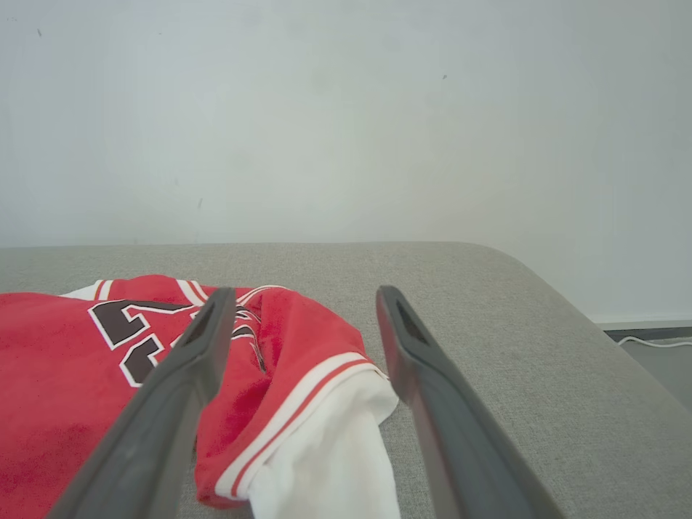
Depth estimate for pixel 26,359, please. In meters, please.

0.206 m

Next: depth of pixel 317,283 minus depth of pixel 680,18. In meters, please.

-0.162 m

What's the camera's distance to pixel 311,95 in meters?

0.509 m

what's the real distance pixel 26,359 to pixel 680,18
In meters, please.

0.866 m

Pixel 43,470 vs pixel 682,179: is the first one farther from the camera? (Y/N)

N

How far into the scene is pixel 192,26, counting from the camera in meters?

0.446 m

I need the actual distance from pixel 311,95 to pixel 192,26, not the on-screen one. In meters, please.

0.177 m

